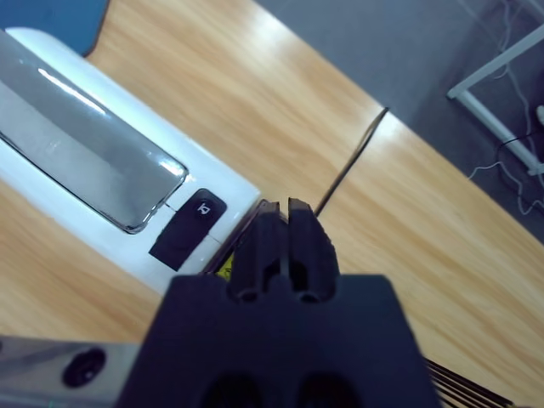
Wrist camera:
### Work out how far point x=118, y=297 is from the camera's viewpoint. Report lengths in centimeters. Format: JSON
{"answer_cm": 32.3}

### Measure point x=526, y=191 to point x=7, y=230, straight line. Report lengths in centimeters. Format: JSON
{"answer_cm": 217.5}

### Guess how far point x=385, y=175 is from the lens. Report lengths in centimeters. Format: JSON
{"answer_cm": 43.0}

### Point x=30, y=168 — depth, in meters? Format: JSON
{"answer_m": 0.138}

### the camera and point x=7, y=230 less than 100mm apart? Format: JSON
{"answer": false}

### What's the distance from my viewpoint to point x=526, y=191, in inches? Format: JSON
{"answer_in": 58.2}

